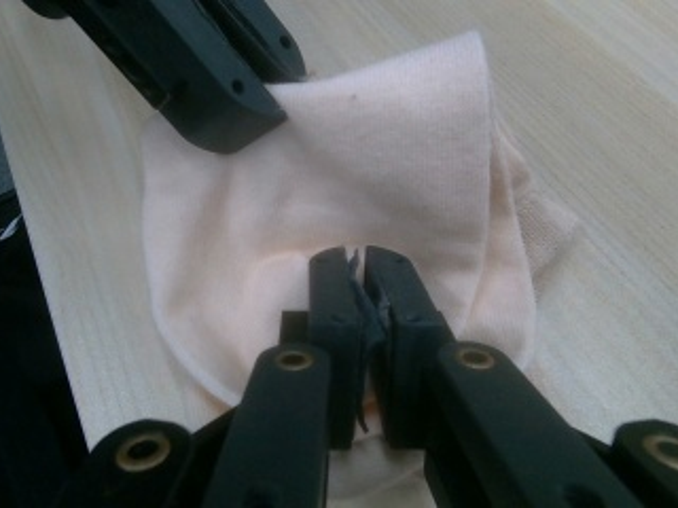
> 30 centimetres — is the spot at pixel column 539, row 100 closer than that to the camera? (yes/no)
yes
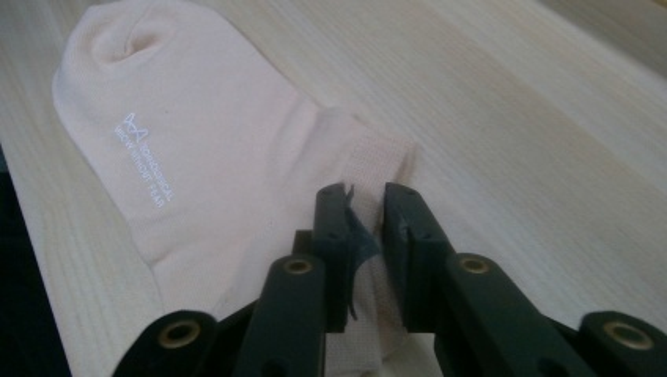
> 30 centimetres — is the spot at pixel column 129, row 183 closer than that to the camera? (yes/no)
yes
